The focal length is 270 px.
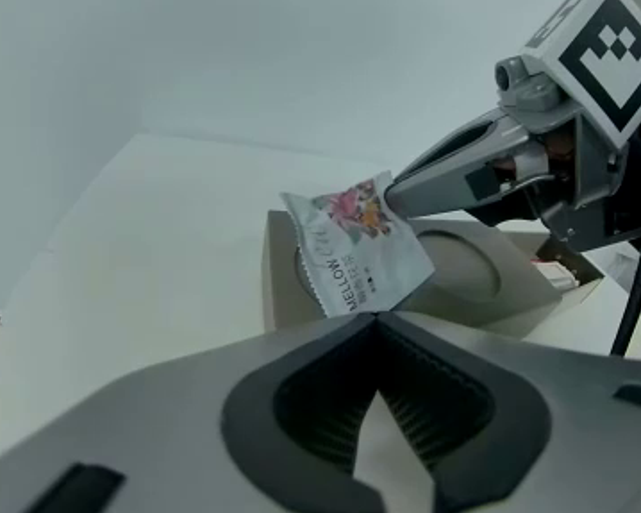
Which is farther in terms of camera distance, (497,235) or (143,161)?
(143,161)

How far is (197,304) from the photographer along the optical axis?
0.22 metres

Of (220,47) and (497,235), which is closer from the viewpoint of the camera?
(497,235)

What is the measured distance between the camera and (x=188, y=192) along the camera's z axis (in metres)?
0.31

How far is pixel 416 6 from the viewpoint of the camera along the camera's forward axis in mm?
287

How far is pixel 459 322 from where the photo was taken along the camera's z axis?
6.46 inches

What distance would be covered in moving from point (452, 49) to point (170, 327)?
1.821ft

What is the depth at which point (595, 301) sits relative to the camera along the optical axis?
315mm

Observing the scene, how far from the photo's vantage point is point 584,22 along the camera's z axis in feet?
0.16

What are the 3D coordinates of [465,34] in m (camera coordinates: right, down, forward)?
(0.248, -0.384, 0.323)

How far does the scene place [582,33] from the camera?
0.05 m

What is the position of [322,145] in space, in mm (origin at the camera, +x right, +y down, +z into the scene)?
(-1, -195, 455)

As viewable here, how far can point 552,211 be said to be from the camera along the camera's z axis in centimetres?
11.3

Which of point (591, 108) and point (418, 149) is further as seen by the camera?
point (418, 149)

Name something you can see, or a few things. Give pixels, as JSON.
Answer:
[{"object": "small white flower-printed packet", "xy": [350, 247]}]

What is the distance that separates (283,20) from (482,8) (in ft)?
1.18

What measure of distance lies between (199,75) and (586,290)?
63.4 cm

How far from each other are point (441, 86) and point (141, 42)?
51.1 centimetres
